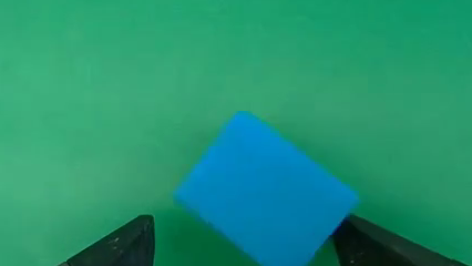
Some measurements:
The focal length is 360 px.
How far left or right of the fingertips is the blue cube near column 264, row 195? 4 mm to the right
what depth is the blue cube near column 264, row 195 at 95 mm
